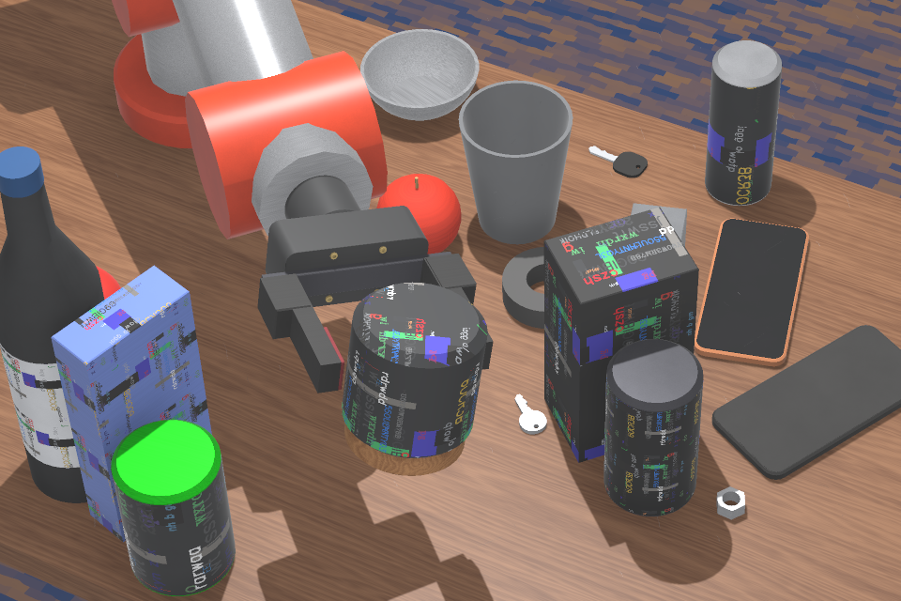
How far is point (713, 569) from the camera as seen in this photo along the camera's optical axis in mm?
1693

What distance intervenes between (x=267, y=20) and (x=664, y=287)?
33.8 cm

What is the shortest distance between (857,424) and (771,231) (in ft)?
0.670

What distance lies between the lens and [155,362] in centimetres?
164.2

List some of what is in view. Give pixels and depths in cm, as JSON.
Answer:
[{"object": "can", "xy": [174, 507], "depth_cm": 161.5}, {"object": "key", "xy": [623, 161], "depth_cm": 197.2}]

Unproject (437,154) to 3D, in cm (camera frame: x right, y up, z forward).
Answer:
(-1.0, 11.9, 198.9)

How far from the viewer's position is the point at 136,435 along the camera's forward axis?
64.89 inches

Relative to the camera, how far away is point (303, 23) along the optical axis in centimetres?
210.8

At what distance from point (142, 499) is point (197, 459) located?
0.047m

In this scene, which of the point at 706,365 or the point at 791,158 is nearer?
the point at 706,365

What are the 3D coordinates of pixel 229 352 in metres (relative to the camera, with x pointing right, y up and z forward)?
(-0.168, -0.040, 1.846)

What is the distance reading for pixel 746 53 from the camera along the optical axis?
186.0 centimetres

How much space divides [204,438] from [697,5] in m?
1.760

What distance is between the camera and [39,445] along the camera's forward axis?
171.1 centimetres

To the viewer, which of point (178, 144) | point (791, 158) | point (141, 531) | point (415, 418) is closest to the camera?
point (415, 418)

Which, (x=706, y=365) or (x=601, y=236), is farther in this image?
(x=706, y=365)

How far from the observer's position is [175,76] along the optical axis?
198.2 cm

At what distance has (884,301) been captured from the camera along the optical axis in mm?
1862
